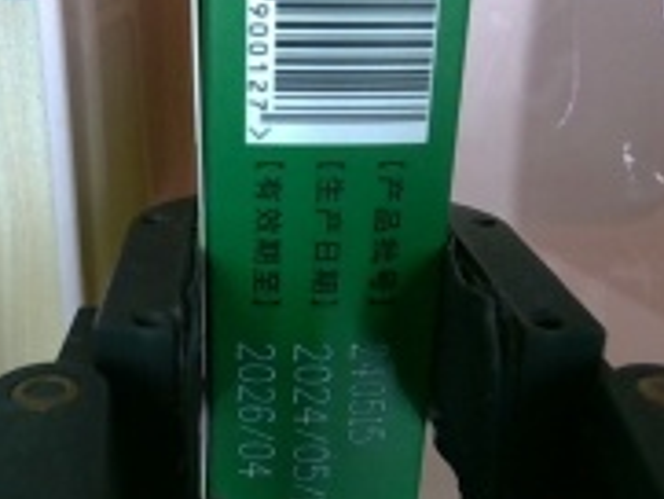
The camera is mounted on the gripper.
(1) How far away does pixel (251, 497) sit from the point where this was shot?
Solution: 9.0 cm
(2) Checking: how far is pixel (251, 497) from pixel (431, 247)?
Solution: 3.5 cm
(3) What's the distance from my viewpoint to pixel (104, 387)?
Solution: 7.1 cm
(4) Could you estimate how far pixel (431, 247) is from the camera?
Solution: 8.2 cm
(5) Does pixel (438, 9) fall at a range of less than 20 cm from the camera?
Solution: yes
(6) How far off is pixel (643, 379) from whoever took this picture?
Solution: 7.6 cm
